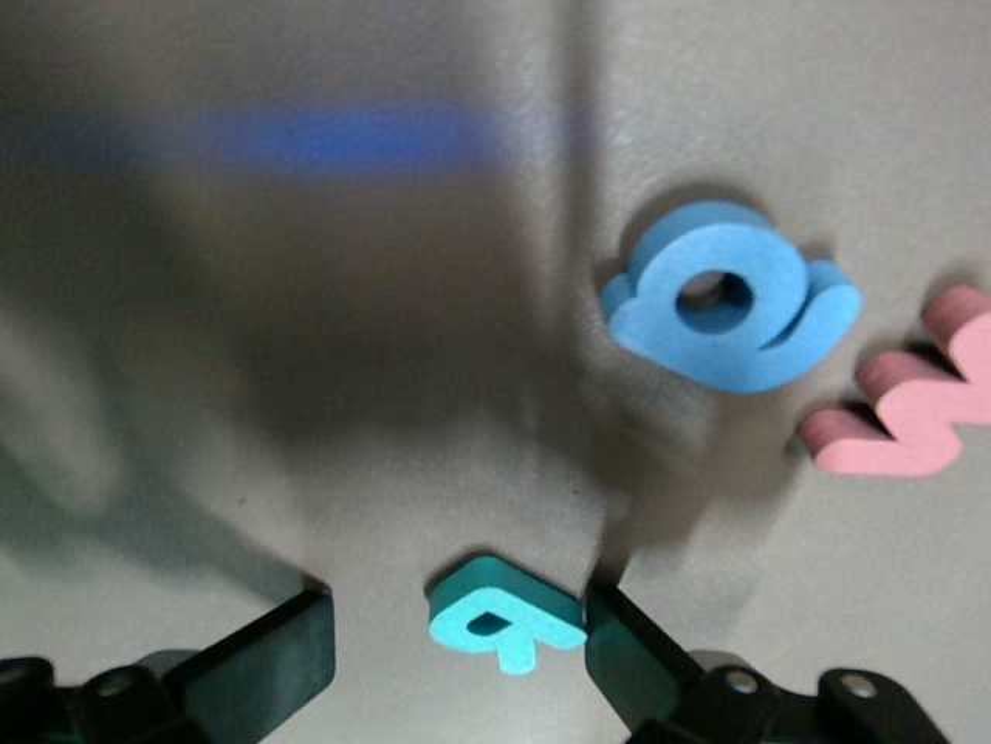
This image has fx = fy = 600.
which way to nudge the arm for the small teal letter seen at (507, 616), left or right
right
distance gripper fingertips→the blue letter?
4.6 inches
